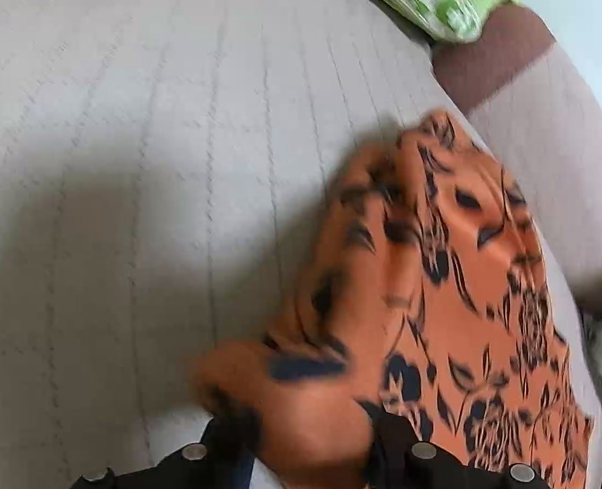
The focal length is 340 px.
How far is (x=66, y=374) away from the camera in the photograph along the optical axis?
0.088 meters

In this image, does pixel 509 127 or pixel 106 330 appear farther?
pixel 509 127

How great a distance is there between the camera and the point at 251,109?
0.179 metres

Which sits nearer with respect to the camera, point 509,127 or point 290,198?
point 290,198

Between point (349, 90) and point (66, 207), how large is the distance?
8.29 inches

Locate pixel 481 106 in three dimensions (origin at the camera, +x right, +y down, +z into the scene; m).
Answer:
(0.242, -0.200, 0.389)

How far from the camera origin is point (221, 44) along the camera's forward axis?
19.1cm

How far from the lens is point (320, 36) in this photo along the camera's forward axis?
25.7 cm

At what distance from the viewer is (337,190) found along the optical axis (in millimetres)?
178

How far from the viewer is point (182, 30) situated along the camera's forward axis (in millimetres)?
179

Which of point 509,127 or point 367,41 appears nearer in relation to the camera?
point 367,41

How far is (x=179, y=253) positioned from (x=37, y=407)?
0.266 ft

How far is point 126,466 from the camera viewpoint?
0.278 feet

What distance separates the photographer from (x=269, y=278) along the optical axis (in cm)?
14.4

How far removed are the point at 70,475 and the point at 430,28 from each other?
0.493m

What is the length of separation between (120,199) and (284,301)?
0.082m

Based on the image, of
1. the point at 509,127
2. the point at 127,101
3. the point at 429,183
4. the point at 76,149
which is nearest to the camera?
the point at 76,149

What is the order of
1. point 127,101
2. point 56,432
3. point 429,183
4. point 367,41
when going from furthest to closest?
point 367,41, point 429,183, point 127,101, point 56,432

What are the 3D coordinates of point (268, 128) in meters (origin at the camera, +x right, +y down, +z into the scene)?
(-0.018, -0.065, 0.179)

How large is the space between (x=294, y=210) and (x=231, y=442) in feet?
0.374

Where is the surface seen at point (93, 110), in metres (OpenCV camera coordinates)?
(-0.097, -0.069, 0.129)

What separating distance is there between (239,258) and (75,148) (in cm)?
9.1

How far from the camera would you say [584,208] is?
37.8 cm
